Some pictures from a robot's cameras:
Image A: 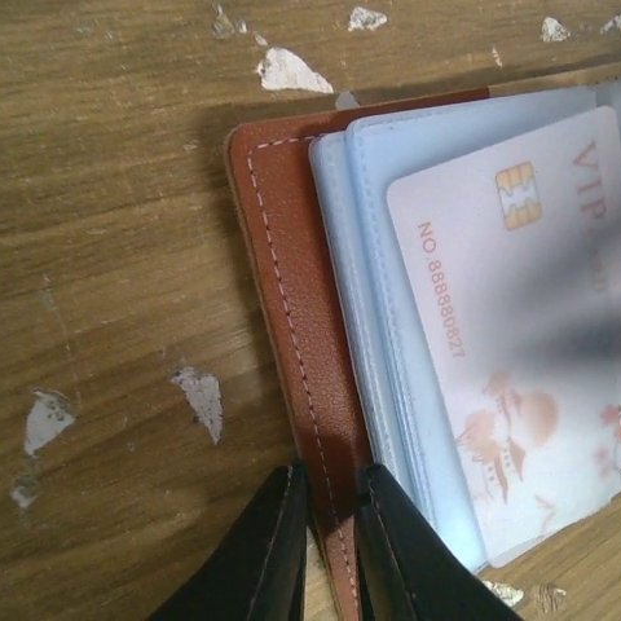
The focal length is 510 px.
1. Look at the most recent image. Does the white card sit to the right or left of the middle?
right
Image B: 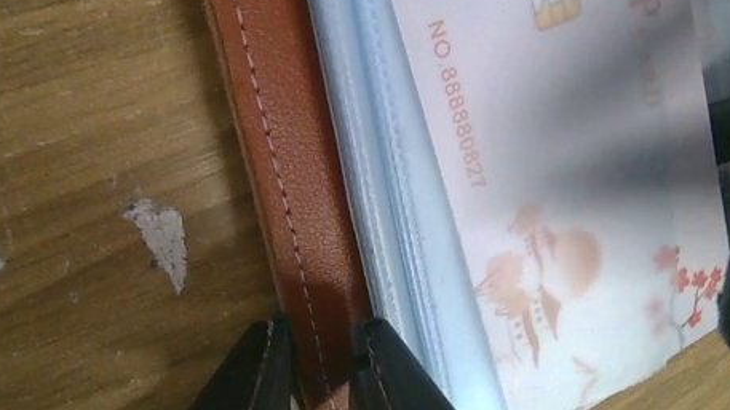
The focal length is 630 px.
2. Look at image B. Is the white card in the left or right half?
right
